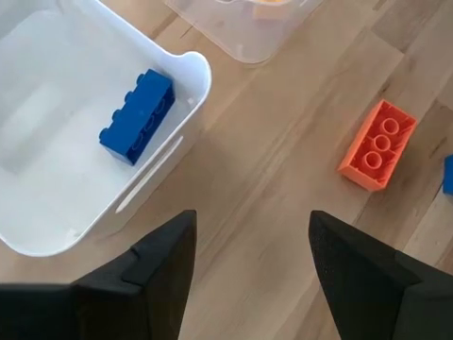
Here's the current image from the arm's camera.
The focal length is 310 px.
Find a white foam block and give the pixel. I can't find the white foam block in this picture.
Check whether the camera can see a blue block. Yes
